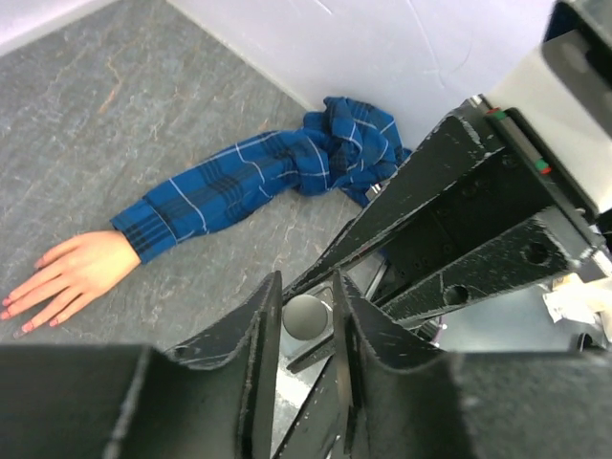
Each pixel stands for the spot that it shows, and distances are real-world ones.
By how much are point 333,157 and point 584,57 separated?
545mm

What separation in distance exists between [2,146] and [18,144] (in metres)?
0.019

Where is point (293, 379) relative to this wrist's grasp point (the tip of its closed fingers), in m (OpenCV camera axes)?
(-0.026, 0.201, 0.402)

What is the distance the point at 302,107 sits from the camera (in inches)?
30.17

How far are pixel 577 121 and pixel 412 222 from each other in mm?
77

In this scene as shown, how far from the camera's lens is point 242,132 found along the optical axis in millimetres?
692

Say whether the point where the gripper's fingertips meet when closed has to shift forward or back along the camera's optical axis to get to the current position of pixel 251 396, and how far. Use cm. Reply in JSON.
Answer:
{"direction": "back", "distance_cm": 7.4}

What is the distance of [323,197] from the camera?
2.288ft

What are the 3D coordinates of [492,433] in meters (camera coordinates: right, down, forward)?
(0.015, 0.017, 0.030)

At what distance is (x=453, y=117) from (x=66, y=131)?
63.3cm

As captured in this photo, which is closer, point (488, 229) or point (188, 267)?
point (488, 229)

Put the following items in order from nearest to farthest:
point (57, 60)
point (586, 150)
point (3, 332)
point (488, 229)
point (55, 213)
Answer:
point (586, 150) → point (488, 229) → point (3, 332) → point (55, 213) → point (57, 60)

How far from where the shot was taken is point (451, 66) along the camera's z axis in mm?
617

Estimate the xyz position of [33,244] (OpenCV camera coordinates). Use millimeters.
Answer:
(-377, 18, 502)

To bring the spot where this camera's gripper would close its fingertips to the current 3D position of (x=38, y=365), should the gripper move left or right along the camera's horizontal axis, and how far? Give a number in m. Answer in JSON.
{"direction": "left", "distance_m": 0.023}

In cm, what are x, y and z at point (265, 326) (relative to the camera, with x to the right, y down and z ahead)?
(-1.2, 2.5, 9.6)

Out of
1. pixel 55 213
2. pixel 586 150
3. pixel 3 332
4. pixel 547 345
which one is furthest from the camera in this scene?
pixel 547 345

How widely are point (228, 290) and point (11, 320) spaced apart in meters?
0.270

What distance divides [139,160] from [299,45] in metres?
0.376

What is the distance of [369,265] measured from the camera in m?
0.673

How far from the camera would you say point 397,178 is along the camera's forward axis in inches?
5.91

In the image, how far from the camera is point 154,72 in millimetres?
677

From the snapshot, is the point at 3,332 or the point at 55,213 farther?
the point at 55,213

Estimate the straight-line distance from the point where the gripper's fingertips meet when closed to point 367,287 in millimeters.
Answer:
521

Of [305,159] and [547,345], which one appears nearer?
[305,159]

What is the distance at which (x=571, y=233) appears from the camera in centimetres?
12.0

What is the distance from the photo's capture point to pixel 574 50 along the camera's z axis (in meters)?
0.115
